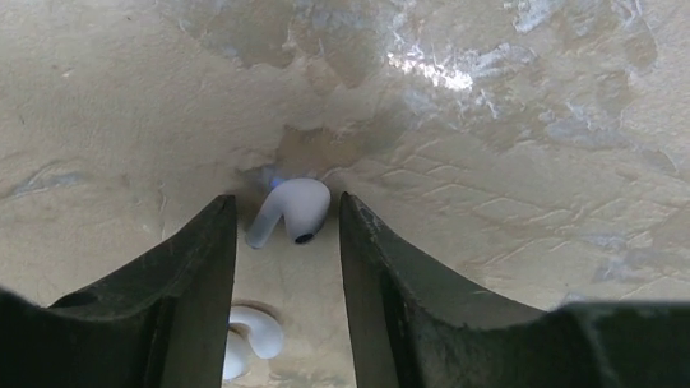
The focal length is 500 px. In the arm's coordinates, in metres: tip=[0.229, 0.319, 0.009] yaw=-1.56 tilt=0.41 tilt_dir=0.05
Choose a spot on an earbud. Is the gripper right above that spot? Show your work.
Earbud: pixel (300, 201)
Spot straight below the gripper: (287, 205)
Offset right in the image ≈ 0.004 m
Offset up in the image ≈ 0.004 m
Image right, in the arm's axes = (cos(yaw), sin(yaw)) = (cos(-1.56), sin(-1.56)) = (0.011, -1.000)
Image up, in the arm's axes = (-sin(yaw), cos(yaw)) = (1.000, 0.011)
Move = offset right × image right + offset up × image up = 0.004 × (0.011, -1.000) + 0.004 × (1.000, 0.011) = (0.004, -0.004) m
New position = tip + move = (0.229, 0.319) + (0.004, -0.004) = (0.233, 0.315) m
Length of the move = √(0.004² + (-0.004)²) = 0.006 m
Lined up (within 0.02 m)? 0.006 < 0.02, so yes
